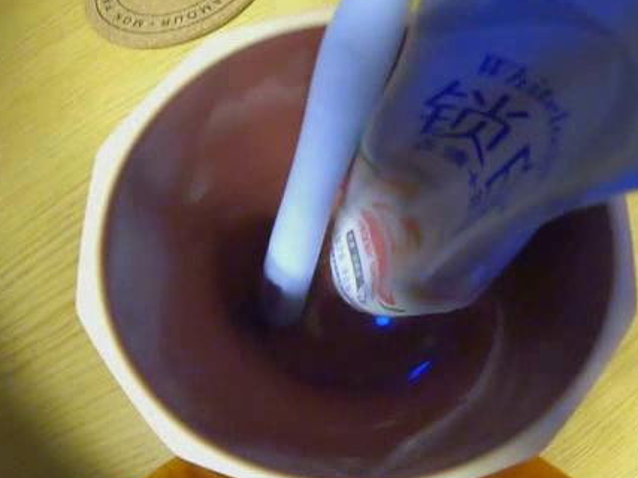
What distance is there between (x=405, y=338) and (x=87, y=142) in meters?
0.15

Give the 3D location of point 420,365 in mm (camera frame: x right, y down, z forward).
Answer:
(30, 45, 141)

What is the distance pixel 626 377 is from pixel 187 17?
0.814 feet

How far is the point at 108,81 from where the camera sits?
0.18m

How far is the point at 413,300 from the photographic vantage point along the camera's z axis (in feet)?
0.33

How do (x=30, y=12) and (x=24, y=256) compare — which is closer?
(x=24, y=256)

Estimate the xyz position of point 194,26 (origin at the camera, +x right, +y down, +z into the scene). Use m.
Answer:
(-0.057, -0.105, 0.188)

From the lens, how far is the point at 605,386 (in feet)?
0.47

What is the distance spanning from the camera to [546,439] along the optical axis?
0.07 metres

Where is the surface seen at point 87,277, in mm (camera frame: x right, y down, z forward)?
(-38, 8, 73)

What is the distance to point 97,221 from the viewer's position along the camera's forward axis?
0.08 metres

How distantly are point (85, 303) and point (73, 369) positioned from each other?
112 mm

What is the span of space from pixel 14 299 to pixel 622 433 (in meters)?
0.24

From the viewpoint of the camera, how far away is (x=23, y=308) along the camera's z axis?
166mm

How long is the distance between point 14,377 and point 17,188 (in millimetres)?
90

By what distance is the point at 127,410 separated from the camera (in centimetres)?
15.5

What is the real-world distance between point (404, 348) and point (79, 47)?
8.03 inches

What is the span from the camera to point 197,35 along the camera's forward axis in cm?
18.7

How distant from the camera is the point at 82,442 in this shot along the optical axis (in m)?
0.15
